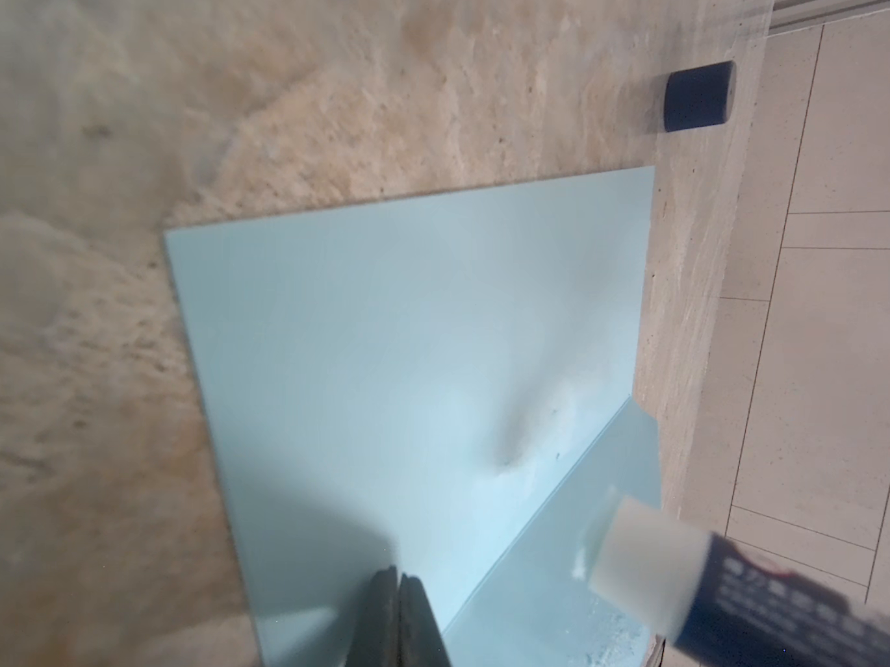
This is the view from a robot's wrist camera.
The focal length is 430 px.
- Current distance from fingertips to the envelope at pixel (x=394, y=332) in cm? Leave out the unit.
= 5.3
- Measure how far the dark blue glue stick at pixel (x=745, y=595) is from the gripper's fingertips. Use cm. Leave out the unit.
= 7.1
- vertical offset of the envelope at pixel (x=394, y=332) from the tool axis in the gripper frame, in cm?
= 5.0 up
